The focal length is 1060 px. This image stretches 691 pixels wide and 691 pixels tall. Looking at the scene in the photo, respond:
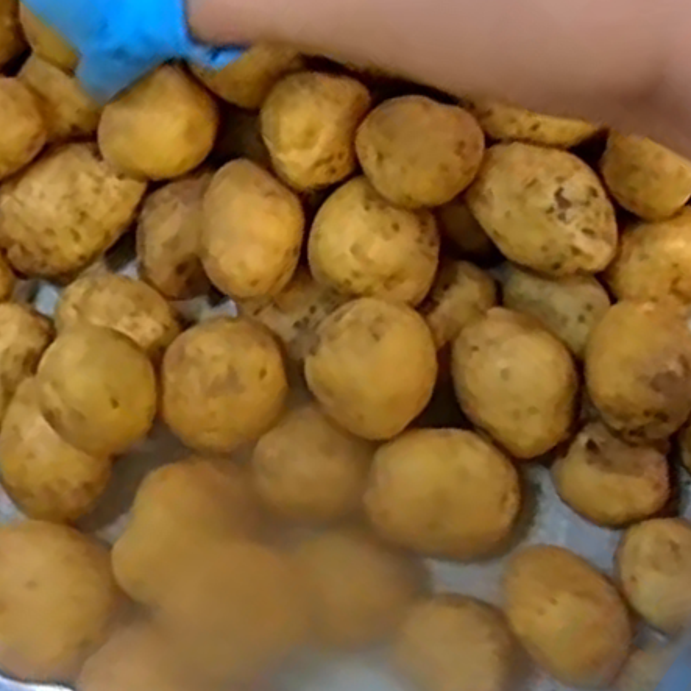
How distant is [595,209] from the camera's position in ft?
1.707

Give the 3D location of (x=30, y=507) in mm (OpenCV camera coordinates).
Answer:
(-152, 77, 547)

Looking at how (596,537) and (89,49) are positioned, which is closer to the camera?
(89,49)

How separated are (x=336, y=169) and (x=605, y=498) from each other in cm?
20.6

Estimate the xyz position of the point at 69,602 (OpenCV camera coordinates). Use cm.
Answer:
(-12.4, 11.5, 51.2)

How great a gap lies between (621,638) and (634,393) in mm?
112

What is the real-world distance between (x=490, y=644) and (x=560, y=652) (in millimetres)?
40

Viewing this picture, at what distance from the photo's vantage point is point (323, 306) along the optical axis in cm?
54.8

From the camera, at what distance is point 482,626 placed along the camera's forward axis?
1.661 feet

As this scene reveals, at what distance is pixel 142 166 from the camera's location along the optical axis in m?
0.547

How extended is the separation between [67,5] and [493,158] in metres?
0.208

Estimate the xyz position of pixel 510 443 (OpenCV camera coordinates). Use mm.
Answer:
(80, 47, 514)

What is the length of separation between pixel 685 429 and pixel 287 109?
0.809 ft

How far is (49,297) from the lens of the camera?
611mm

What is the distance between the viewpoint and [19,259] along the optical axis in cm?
57.8

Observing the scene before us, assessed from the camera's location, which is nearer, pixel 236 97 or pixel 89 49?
pixel 89 49

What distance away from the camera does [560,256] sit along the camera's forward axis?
1.677ft

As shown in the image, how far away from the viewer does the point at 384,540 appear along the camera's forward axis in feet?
1.724

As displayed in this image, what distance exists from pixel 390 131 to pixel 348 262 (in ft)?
0.215

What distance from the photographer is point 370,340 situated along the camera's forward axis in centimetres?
48.9
